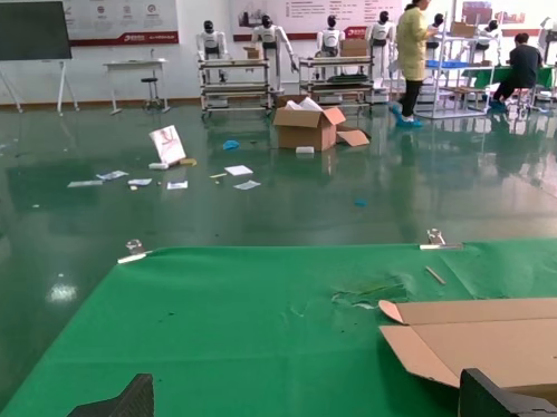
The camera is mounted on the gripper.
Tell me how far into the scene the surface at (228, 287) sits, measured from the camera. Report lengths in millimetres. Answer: 712 mm
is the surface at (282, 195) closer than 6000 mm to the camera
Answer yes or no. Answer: yes
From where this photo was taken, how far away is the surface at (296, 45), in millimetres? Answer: 5833 mm
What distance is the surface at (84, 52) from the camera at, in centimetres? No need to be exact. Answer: 586 cm
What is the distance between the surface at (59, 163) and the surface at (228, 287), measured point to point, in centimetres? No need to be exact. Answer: 389 cm
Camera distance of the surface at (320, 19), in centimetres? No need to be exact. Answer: 578 cm
